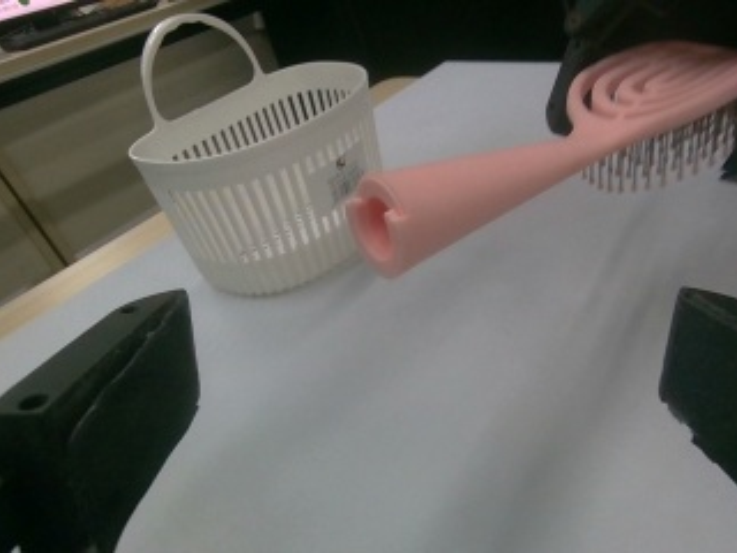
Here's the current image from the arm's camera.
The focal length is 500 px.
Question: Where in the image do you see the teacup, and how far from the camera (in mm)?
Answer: I can't spot any teacup.

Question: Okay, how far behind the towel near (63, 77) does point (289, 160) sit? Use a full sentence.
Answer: I can't see the towel here.

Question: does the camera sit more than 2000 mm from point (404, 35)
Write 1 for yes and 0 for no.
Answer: 0

